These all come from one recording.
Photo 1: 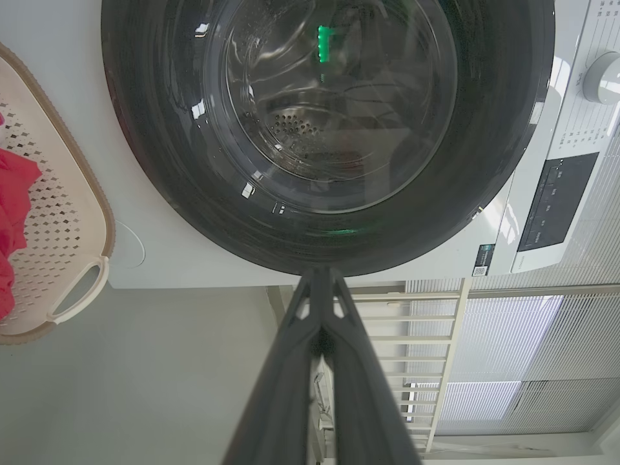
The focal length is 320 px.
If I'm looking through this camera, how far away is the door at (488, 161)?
35.5 cm.
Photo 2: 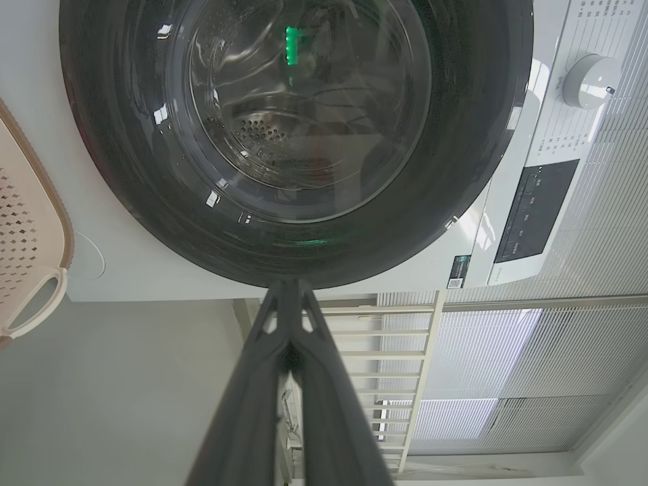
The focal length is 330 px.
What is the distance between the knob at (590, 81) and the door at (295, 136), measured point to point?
32.5 cm.
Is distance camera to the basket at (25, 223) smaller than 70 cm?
Yes.
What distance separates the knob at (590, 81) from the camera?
36.2 cm.
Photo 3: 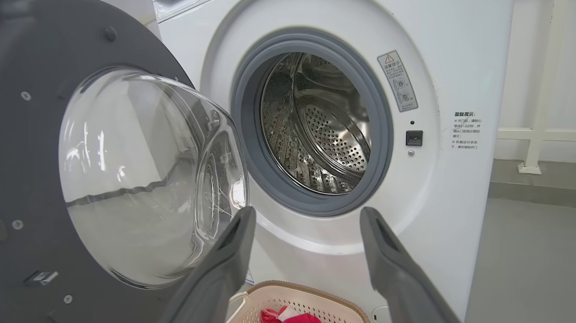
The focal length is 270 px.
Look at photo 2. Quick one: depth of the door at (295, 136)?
42.3 cm.
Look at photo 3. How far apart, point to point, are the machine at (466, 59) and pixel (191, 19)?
44.7 cm.
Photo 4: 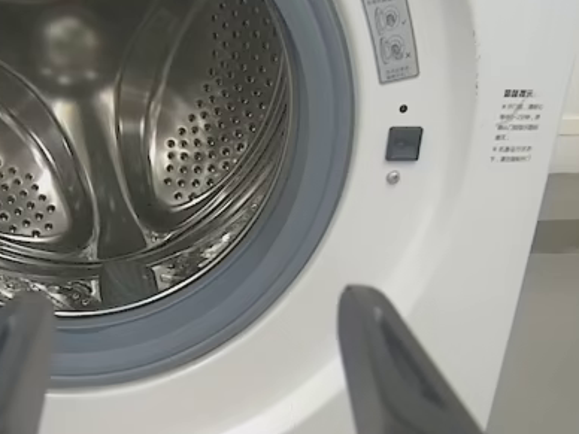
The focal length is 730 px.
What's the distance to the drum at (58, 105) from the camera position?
70.2 cm.
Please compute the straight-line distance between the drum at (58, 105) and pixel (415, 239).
39.9 cm.
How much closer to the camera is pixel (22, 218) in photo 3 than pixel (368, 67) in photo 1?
17.5 cm.
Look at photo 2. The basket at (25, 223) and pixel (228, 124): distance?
29.4 cm.
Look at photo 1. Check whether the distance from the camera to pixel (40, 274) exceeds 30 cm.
Yes.
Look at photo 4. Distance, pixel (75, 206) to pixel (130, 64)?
16.2 cm.
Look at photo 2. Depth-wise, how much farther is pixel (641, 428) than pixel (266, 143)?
153.2 cm.
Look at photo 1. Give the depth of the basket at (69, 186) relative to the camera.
42.0 cm.
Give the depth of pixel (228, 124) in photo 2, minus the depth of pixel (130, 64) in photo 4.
-27.3 cm.
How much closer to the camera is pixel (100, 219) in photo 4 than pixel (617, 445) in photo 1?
112.9 cm.
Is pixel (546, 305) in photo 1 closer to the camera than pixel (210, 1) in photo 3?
No.
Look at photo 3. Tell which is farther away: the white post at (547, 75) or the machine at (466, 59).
The white post.
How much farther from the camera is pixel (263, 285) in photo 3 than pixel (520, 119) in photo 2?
18.8 cm.
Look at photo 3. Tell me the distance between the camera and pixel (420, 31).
29.5 cm.
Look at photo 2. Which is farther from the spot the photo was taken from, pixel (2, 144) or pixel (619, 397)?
Pixel (619, 397).
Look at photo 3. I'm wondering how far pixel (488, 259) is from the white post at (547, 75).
61.8 cm.
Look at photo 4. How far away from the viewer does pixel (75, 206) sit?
73.9 cm.
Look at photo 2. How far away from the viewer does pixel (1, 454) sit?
40.5 cm.
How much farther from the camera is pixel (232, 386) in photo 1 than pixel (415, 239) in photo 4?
68.1 cm.
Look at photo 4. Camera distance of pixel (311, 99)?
42.5 cm.
